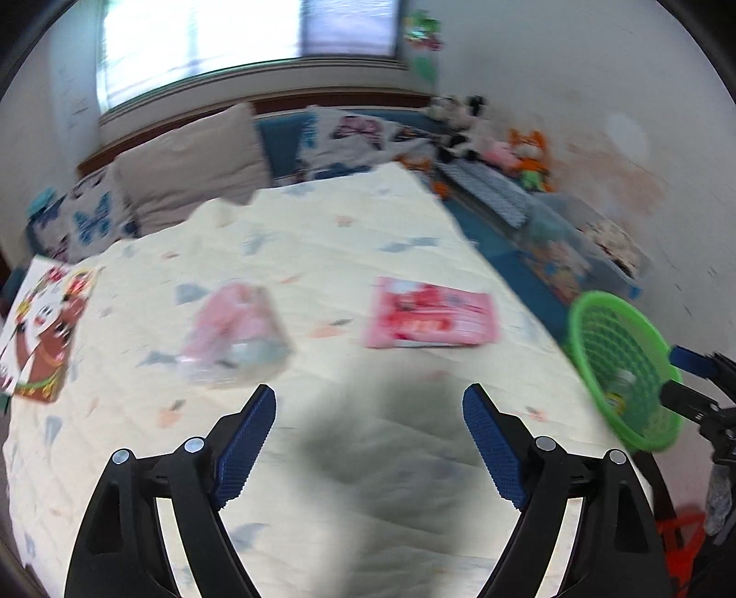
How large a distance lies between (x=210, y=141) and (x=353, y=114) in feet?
1.849

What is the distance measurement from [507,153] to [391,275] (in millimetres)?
1006

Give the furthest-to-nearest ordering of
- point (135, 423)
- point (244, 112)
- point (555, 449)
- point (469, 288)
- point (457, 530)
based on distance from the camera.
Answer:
point (244, 112)
point (469, 288)
point (135, 423)
point (457, 530)
point (555, 449)

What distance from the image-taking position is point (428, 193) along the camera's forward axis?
45.1 cm

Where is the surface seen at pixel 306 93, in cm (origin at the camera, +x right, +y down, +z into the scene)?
(-29.9, -108.6, 107.0)

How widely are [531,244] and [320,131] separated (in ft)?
2.849

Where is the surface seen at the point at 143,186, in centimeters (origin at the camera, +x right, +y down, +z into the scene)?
(-84.0, -47.4, 73.8)

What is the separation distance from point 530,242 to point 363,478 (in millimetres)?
902

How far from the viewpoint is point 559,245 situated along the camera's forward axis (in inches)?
27.33

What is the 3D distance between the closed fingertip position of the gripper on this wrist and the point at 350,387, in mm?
109

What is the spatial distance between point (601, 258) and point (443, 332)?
651 mm

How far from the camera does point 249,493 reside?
0.550ft

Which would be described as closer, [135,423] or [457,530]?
[457,530]

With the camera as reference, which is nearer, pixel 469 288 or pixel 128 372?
pixel 128 372

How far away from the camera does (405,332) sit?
0.808 ft

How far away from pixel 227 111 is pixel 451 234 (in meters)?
0.952

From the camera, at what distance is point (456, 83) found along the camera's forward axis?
105.8 cm

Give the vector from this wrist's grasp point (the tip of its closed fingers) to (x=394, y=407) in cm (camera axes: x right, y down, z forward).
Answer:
(2.3, 4.3, 9.4)

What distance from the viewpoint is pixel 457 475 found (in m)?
0.187

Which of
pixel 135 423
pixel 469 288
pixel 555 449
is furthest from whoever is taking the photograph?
pixel 469 288

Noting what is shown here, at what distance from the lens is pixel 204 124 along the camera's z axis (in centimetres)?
72.9

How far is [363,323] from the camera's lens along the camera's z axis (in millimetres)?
282

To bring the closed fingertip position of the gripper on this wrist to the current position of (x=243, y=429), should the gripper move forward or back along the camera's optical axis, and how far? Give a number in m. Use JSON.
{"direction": "back", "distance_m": 0.051}

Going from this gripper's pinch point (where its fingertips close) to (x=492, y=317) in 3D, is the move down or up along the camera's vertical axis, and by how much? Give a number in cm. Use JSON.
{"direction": "up", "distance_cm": 3.0}

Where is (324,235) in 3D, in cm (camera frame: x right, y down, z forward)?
(-5.8, -10.7, 37.9)

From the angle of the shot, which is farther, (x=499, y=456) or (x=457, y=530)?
(x=457, y=530)

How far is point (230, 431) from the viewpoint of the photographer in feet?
0.250
